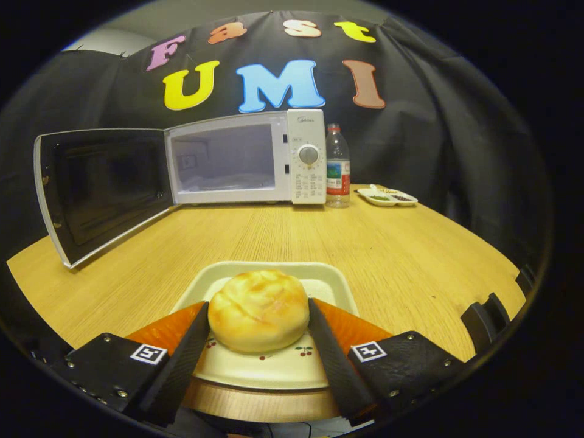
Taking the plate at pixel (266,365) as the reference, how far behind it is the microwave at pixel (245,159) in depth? The camera's distance to the microwave at pixel (245,159) is greater than its distance to the plate at pixel (266,365) by 34.6cm.
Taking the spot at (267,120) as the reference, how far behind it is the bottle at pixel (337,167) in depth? The camera's distance to the bottle at pixel (337,167) is greater than its distance to the spot at (267,120) by 5.9cm.
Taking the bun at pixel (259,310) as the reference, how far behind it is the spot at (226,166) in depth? The camera's distance to the spot at (226,166) is greater than its distance to the bun at pixel (259,310) by 35.2cm.
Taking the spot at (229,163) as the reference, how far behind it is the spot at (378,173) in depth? The camera's distance to the spot at (378,173) is greater than its distance to the spot at (229,163) by 29.7cm.
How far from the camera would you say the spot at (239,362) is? In camera coordinates, the spot at (239,362) has a depth of 9.8cm.
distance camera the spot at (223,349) The estimated depth of the spot at (223,349) from the camera is 10.6cm.
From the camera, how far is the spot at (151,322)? The estimated depth of the spot at (151,322) from the camera is 12.4cm.
